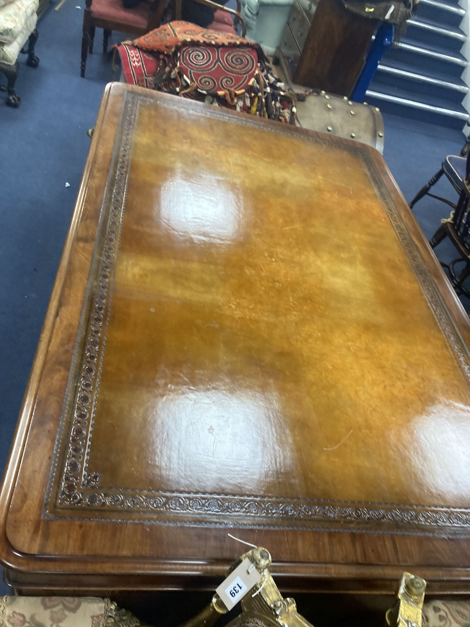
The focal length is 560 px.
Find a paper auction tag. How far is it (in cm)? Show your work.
Position in the image: (238, 583)
Edges: (223, 602), (254, 564)
Apparent size = √((254 − 223)² + (602 − 564)²) = 49 px
True size ≈ 7.7 cm
Depth = focal length × true size / apparent size = 560 × 7.7 / 49 = 88.0 cm
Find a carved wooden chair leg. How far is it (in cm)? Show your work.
Position in the image: (85, 39)
Edges: (82, 78), (87, 6)
Apparent size = √((87 − 82)² + (78 − 6)²) = 72 px
True size ≈ 31.9 cm
Depth = focal length × true size / apparent size = 560 × 31.9 / 72 = 248.1 cm
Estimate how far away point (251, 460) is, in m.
1.01
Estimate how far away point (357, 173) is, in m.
1.61
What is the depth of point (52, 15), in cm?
302.9
